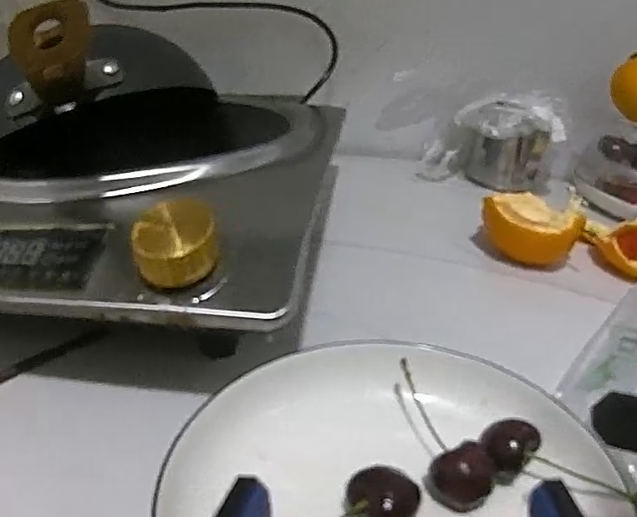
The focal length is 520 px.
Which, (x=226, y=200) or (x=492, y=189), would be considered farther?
(x=492, y=189)

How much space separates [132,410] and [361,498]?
13.6 centimetres

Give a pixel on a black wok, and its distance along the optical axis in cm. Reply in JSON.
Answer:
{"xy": [90, 104], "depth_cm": 36.1}

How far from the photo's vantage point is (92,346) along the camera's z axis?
0.957ft

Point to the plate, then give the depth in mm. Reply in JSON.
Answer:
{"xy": [199, 480], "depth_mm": 181}

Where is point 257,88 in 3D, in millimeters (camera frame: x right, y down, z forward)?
(-84, -223, 641)

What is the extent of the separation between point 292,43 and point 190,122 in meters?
0.278

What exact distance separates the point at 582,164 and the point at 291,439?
56.4cm

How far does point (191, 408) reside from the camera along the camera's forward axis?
0.249 metres

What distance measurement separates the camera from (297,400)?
22.8 centimetres

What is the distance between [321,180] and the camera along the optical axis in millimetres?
323

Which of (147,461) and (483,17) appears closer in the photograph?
(147,461)

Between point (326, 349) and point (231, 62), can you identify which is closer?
point (326, 349)

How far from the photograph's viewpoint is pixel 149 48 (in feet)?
1.407

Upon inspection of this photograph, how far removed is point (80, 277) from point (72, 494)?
0.101 metres

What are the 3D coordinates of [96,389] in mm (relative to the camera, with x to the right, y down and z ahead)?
(-124, 66, 258)

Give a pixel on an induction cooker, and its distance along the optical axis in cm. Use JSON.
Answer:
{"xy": [97, 238], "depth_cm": 25.4}

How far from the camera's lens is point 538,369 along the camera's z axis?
287 millimetres

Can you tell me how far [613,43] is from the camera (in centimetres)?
59.0

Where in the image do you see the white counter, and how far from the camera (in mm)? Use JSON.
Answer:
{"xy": [22, 473], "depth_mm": 202}

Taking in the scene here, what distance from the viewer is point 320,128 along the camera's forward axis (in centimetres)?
45.0
